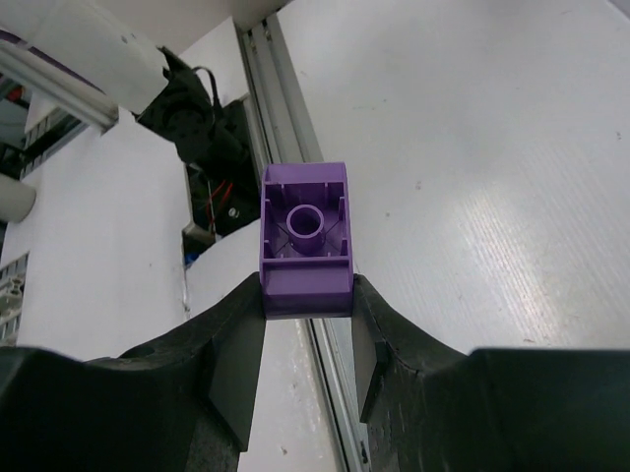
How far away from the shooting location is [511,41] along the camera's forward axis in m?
0.375

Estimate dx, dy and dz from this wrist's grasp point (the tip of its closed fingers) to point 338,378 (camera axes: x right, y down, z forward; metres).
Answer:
(0.019, 0.111, 0.197)

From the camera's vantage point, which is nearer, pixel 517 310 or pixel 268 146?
pixel 517 310

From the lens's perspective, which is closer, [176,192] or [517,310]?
[517,310]

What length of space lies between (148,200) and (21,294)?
305mm

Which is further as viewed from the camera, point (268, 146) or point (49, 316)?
point (49, 316)

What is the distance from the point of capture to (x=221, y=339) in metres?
0.084

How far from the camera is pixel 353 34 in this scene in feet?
1.593

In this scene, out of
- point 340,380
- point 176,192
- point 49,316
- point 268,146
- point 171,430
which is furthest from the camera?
point 49,316

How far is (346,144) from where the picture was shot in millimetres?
430

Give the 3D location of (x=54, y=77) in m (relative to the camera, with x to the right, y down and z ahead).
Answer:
(-0.439, -0.255, 0.622)

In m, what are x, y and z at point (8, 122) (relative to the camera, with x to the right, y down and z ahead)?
(-1.154, -0.406, 1.398)

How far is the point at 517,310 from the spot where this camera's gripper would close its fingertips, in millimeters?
214

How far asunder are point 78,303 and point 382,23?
22.46 inches

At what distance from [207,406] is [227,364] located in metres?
0.014

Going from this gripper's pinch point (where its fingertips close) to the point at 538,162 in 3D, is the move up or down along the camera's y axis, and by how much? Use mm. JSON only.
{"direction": "up", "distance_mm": 78}

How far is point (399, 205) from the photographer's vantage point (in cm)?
37.2

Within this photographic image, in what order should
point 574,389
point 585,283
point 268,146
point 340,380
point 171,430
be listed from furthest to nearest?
point 268,146, point 340,380, point 585,283, point 171,430, point 574,389

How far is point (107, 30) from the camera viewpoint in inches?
12.29

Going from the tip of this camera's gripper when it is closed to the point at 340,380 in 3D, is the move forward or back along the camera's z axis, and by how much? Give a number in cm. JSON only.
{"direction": "forward", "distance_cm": 19.6}

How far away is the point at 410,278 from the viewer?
13.40 inches

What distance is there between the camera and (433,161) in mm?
370

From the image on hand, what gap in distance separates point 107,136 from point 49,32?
442mm

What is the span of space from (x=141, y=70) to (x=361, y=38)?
0.884 feet

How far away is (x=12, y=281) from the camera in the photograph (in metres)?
0.646

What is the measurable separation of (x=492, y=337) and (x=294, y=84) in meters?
0.391

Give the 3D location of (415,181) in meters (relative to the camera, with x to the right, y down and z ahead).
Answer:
(0.089, -0.050, 0.372)
